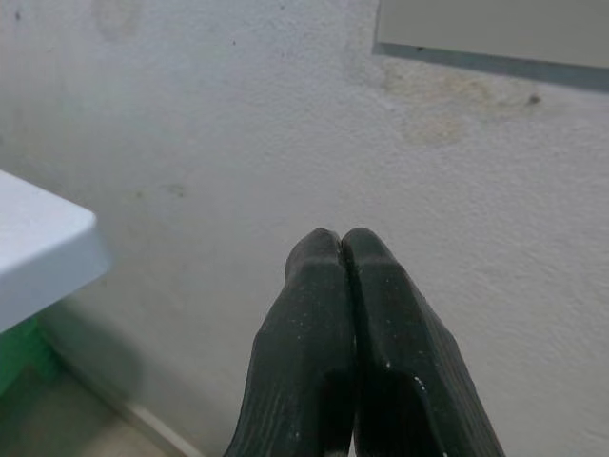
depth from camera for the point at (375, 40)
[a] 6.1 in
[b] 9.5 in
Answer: b
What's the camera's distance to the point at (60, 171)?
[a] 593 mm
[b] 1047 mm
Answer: a
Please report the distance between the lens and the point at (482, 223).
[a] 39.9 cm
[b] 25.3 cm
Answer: b
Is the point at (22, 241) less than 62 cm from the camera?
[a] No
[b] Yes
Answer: b
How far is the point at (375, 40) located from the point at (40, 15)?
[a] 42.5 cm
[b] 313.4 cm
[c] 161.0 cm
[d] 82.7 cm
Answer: a
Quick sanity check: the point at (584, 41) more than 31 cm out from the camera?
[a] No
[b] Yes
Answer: a
